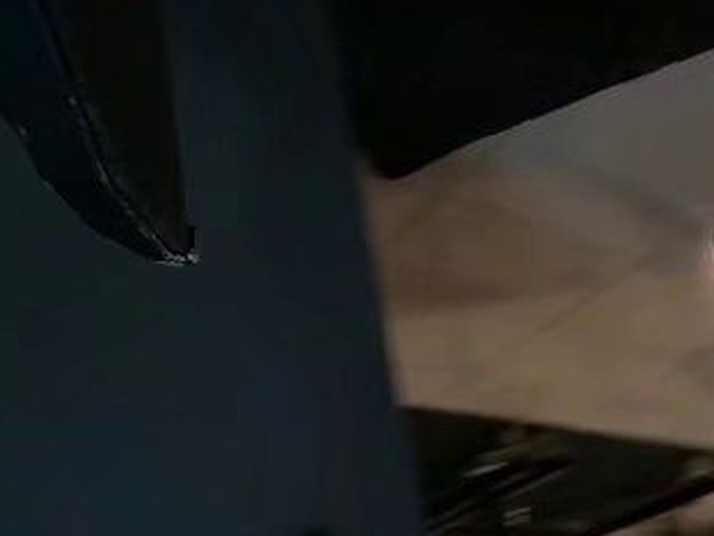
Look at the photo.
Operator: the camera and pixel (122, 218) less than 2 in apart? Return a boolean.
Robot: false
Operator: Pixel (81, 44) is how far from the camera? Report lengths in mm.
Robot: around 76 mm
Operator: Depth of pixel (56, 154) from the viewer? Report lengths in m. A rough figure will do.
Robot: around 0.09 m
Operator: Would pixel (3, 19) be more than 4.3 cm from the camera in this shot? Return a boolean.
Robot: true
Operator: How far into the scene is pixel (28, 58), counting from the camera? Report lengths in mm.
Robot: around 76 mm
